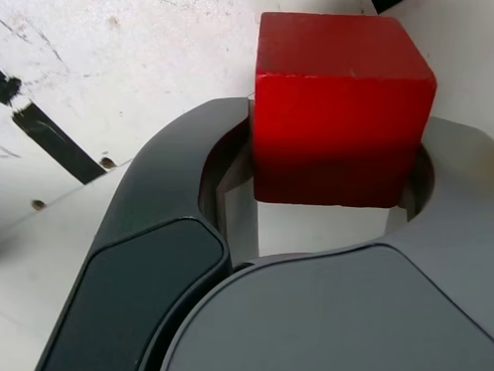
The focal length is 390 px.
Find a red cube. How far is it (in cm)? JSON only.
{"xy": [341, 101], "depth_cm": 8.6}
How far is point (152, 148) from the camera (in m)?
0.096
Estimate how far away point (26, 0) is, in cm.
17.5
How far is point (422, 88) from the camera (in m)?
0.082
